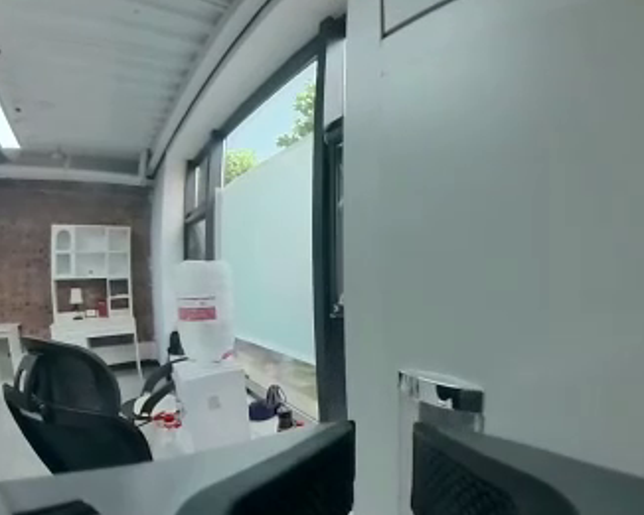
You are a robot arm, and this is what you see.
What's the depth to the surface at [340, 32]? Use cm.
Depth: 141.6 cm.
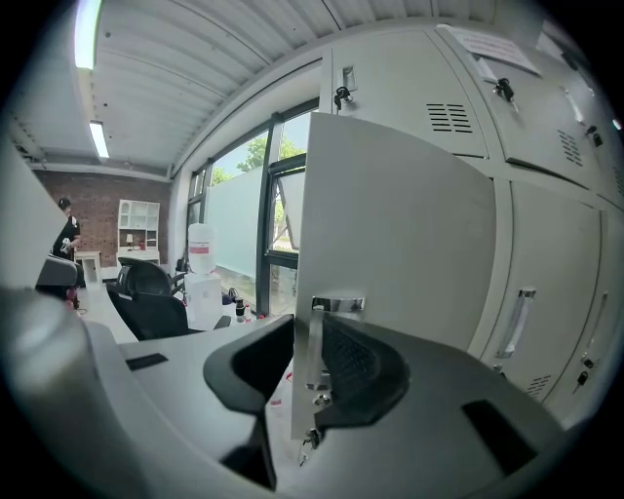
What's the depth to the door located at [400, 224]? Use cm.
Depth: 10.5 cm.
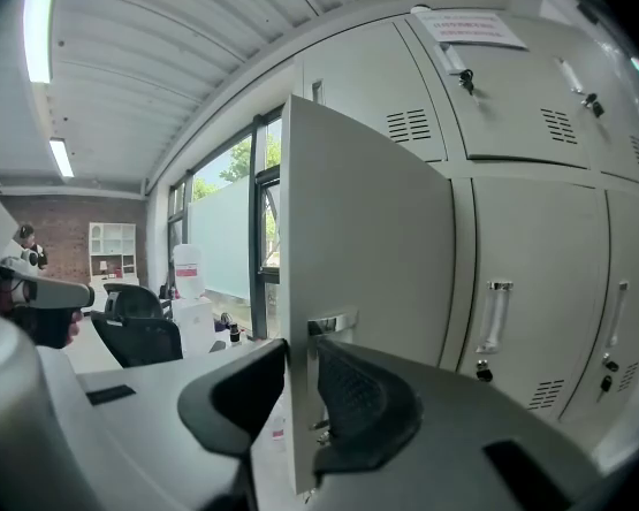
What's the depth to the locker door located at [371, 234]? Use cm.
Depth: 12.1 cm.
